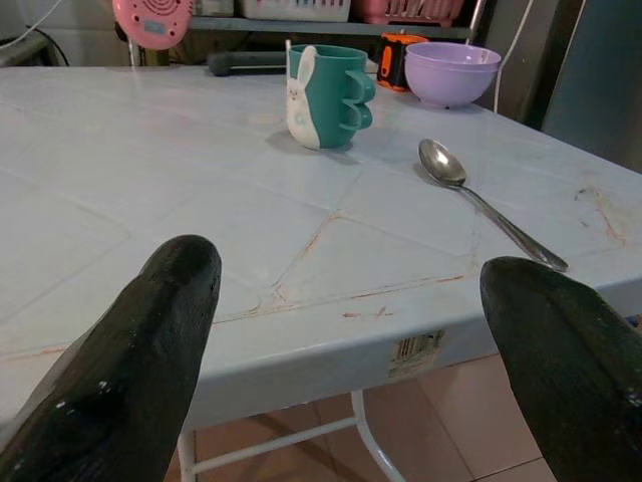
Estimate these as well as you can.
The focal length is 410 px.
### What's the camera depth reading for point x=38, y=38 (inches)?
Around 34in.

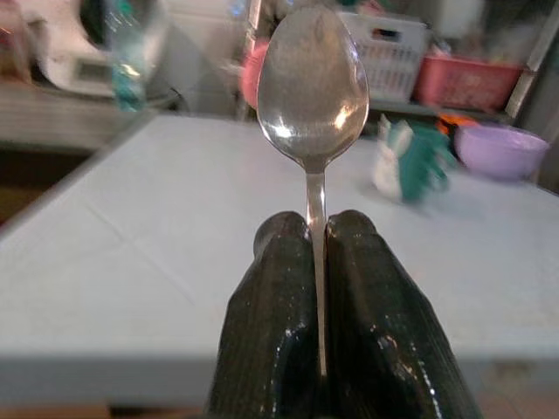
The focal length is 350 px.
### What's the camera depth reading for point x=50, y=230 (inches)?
Around 12in.

